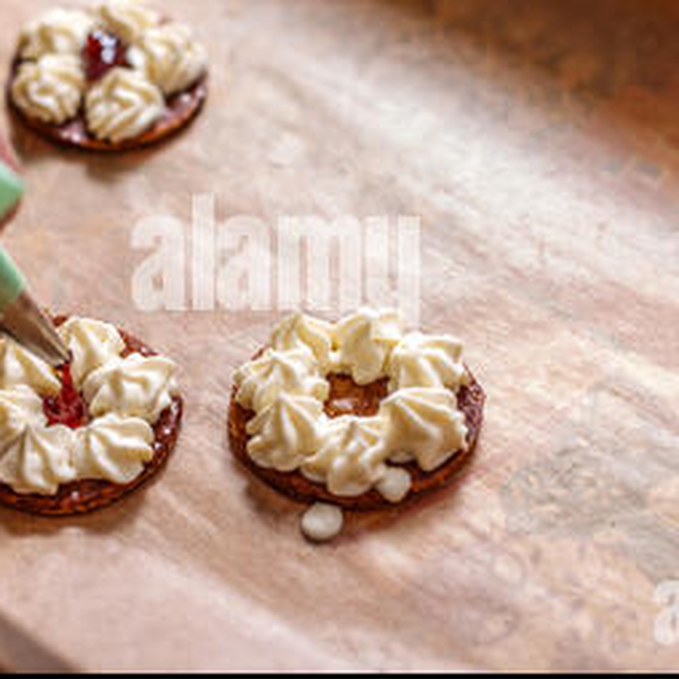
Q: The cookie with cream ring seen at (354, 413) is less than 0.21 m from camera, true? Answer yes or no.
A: no
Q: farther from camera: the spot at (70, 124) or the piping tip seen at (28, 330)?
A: the spot at (70, 124)
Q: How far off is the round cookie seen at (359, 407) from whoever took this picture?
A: 0.494 m
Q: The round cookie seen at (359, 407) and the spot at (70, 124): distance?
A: 0.120 m
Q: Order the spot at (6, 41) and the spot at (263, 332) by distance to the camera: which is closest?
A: the spot at (263, 332)
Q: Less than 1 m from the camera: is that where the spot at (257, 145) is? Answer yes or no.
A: yes
